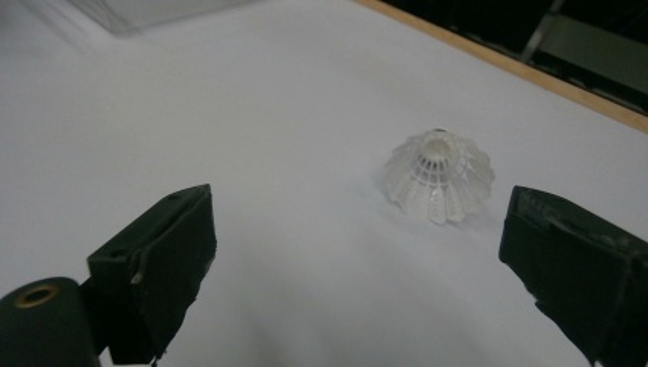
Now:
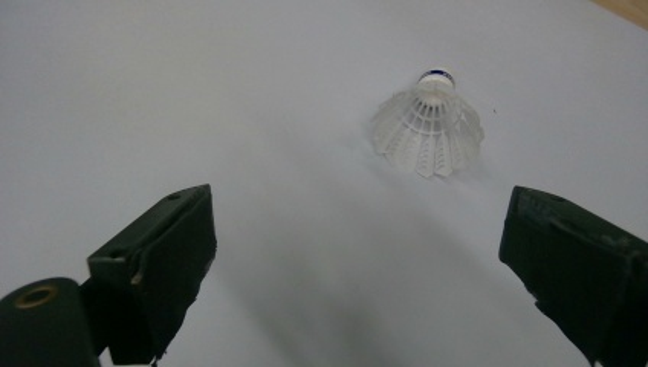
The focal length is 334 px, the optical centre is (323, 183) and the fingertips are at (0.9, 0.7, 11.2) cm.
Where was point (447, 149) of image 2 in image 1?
[456, 197]
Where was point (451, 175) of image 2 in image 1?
[464, 221]
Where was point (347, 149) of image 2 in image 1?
[359, 198]
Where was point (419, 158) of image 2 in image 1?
[430, 207]
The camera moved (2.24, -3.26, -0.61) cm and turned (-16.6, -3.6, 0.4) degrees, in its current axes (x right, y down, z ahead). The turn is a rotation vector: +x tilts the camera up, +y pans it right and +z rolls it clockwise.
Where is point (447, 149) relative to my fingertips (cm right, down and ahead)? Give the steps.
In image 1: (456, 197)
Lens distortion: small
Corrected for the turn = (456, 197) rotated by (16.6, 3.6, -0.4) degrees = (486, 96)
Parallax in y = 96 − 149 = -53 px
Pixels from centre = 96 − 183 = -87 px
Depth = (focal length × move down − pixels from centre × move ahead) / parallax = (334 × (-3.26) − (-87) × (-0.61)) / (-53) = (-1088.84 − 53.07) / (-53) = -1141.91 / (-53) = 21.5 cm
Right of the camera = (x − centre x) × depth / focal length = (447 − 323) × 21.5 / 334 = 8.0 cm
Down from the camera = (y − centre y) × depth / focal length = (149 − 183) × 21.5 / 334 = -2.2 cm
Offset = (right, down, depth) − fingertips = (8.0, -2.2, 21.5) − (0.9, 0.7, 11.2) = (7.1, -2.9, 10.3) cm
Between the fingers? no
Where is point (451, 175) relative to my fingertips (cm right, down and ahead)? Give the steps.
In image 1: (464, 221)
Lens distortion: small
Corrected for the turn = (464, 221) rotated by (16.6, 3.6, -0.4) degrees = (491, 122)
Parallax in y = 122 − 175 = -53 px
Pixels from centre = 122 − 183 = -61 px
Depth = (focal length × move down − pixels from centre × move ahead) / parallax = (334 × (-3.26) − (-61) × (-0.61)) / (-53) = (-1088.84 − 37.21) / (-53) = -1126.05 / (-53) = 21.2 cm
Right of the camera = (x − centre x) × depth / focal length = (451 − 323) × 21.2 / 334 = 8.1 cm
Down from the camera = (y − centre y) × depth / focal length = (175 − 183) × 21.2 / 334 = -0.5 cm
Offset = (right, down, depth) − fingertips = (8.1, -0.5, 21.2) − (0.9, 0.7, 11.2) = (7.2, -1.2, 10.0) cm
Between the fingers? no
